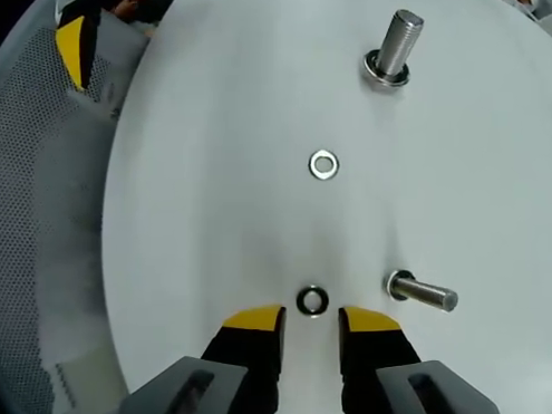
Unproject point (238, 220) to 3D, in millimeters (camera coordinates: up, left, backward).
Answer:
(-8, 23, -144)

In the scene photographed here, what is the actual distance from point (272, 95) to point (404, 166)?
0.342ft

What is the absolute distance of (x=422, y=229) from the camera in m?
0.131

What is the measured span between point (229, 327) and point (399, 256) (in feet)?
0.350

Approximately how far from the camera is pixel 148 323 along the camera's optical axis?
139mm

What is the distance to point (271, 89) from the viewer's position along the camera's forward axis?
15.7 cm

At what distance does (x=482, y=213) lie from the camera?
0.414 feet

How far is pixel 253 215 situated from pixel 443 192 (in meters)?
0.129

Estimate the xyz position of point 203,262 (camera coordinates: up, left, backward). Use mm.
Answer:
(-35, 46, -142)

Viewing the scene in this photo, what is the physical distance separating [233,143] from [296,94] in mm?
56

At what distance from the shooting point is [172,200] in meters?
0.151

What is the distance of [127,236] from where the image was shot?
0.151 m

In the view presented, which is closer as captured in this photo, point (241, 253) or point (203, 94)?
point (241, 253)

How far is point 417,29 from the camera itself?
0.089 m

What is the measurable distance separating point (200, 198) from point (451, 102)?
210 millimetres

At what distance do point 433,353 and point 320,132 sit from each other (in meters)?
0.175

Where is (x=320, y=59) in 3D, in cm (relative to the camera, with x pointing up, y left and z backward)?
(11.7, -3.2, -15.9)

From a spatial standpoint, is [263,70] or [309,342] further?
[263,70]

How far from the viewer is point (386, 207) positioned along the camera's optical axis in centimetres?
13.6

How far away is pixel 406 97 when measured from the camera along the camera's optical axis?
0.147 m

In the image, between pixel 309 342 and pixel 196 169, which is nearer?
pixel 309 342
